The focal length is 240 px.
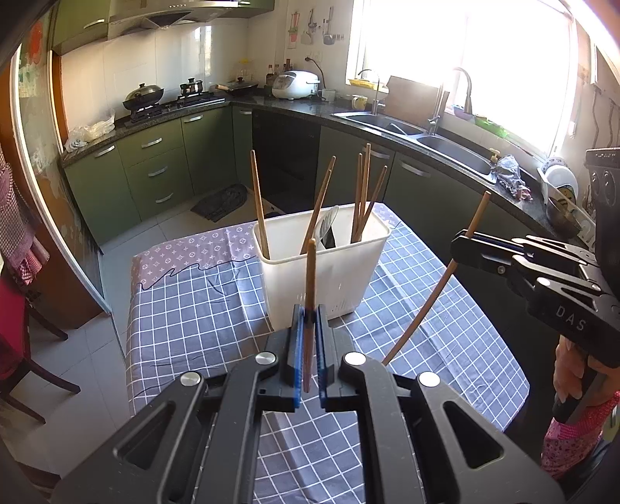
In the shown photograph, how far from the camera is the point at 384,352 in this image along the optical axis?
1.016ft

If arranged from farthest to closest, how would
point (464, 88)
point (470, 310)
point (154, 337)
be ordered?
point (464, 88)
point (470, 310)
point (154, 337)

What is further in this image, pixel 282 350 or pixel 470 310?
pixel 470 310

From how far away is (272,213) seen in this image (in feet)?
5.460

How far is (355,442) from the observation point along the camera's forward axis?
0.217 m

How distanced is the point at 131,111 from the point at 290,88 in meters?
1.256

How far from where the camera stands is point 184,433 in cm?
4.4

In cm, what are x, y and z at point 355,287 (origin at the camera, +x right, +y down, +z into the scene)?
(6.1, 4.3, 29.8)

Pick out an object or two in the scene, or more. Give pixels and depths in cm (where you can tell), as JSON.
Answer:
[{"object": "white utensil holder", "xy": [318, 268]}, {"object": "counter", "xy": [143, 123], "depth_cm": 107.3}]

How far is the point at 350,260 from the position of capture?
0.248 m

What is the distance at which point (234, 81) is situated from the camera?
63.90 inches

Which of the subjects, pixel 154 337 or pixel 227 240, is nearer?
pixel 154 337

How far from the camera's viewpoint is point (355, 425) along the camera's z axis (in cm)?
23.4

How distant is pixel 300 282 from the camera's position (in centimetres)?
24.3

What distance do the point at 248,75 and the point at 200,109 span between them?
770 mm

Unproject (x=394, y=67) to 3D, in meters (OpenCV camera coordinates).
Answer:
(0.550, -1.196, 1.103)

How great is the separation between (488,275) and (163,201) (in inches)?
78.77

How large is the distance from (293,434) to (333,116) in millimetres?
1168
